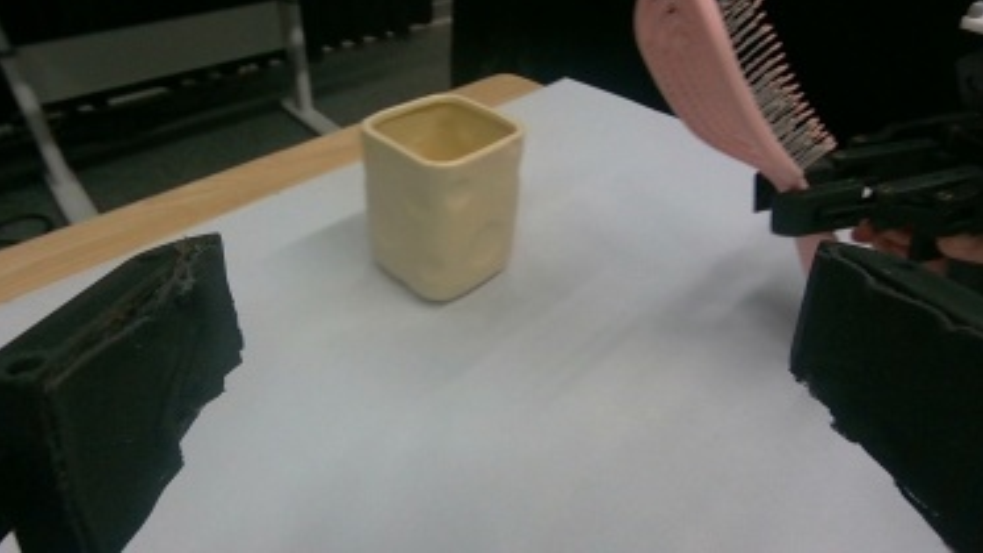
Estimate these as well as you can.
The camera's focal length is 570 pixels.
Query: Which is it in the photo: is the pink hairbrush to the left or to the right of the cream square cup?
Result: Right
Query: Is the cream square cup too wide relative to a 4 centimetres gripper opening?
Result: Yes
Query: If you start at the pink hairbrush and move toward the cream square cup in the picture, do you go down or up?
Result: Down
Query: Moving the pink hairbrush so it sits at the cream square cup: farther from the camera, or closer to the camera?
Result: Farther
